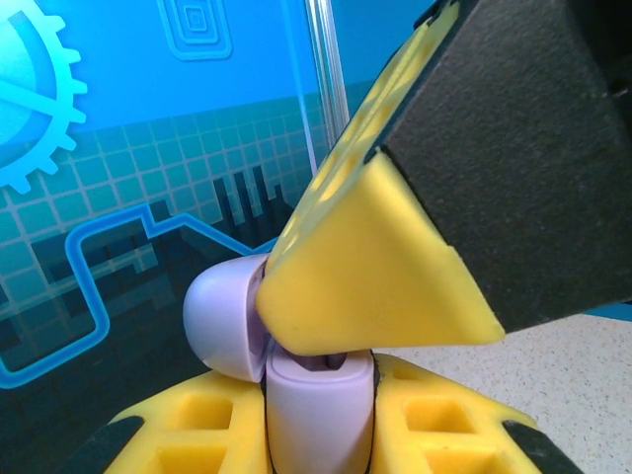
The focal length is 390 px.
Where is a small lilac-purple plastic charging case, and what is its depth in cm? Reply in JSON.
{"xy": [227, 335], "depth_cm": 6.4}
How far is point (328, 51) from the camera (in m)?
0.76
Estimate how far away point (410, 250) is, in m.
0.05
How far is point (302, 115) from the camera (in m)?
0.76
